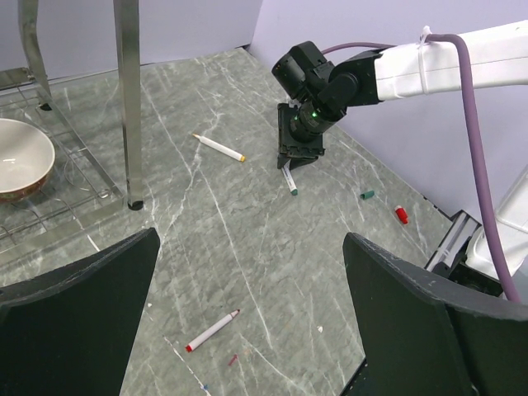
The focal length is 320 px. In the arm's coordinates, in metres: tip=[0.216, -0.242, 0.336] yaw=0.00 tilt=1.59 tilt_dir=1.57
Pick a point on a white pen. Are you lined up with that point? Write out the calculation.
White pen: at (229, 317)
Going straight down, the gripper lands at: (179, 380)
Offset right in the picture ≈ 0.053 m
Offset up in the picture ≈ 0.079 m
Picture right, in the arm's axes = (cos(yaw), sin(yaw)) = (cos(0.00), sin(0.00)) = (1.000, 0.000)
Picture up, in the arm's axes = (-sin(yaw), cos(yaw)) = (0.000, 1.000)
Move = offset right · picture right + offset up · picture up = 0.053 · (1.000, 0.000) + 0.079 · (0.000, 1.000) = (0.053, 0.079) m
Target = tip + move = (0.216, -0.242) + (0.053, 0.079) = (0.269, -0.163) m
Distance to move = √(0.053² + 0.079²) = 0.095 m
Lined up (within 0.02 m)? 0.095 ≥ 0.02, so no
